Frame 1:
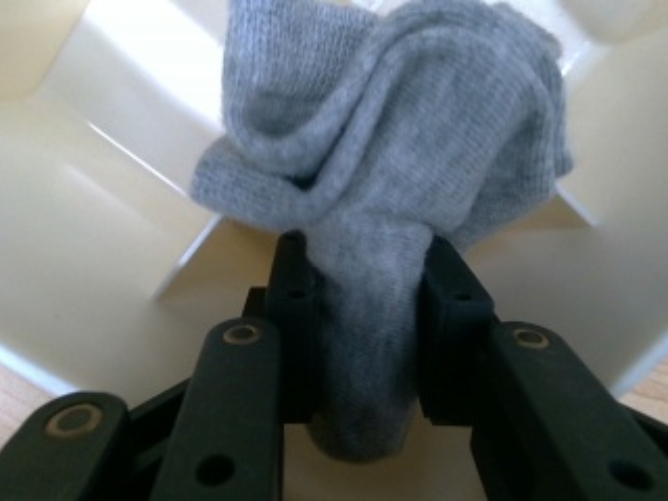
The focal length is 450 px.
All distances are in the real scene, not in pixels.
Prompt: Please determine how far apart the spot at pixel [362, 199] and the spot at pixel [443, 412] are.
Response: The segment joining the spot at pixel [362, 199] and the spot at pixel [443, 412] has a length of 4.1 cm.

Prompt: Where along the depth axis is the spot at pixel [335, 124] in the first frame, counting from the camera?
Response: The camera is separated from the spot at pixel [335, 124] in the first frame by 7.9 cm.

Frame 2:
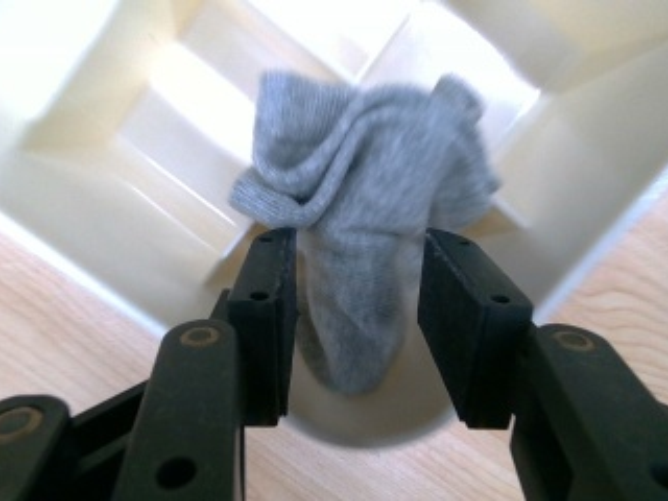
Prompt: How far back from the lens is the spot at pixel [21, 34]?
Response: The camera is separated from the spot at pixel [21, 34] by 14.6 cm.

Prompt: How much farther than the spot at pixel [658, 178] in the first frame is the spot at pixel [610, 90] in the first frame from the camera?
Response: Taking the spot at pixel [658, 178] in the first frame as the reference, the spot at pixel [610, 90] in the first frame is farther away by 3.2 cm.

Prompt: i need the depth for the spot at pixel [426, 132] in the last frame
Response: The estimated depth of the spot at pixel [426, 132] in the last frame from the camera is 8.3 cm.

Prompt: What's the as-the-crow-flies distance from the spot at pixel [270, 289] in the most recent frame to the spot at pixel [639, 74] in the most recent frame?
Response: The 3D distance between the spot at pixel [270, 289] in the most recent frame and the spot at pixel [639, 74] in the most recent frame comes to 11.5 cm.

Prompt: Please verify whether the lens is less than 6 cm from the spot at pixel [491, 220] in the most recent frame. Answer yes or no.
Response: No

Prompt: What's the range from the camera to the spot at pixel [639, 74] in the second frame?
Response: As far as I can tell, the spot at pixel [639, 74] in the second frame is 12.1 cm from the camera.

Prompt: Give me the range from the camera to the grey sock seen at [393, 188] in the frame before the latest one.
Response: The distance between the lens and the grey sock seen at [393, 188] in the frame before the latest one is 7.9 cm.

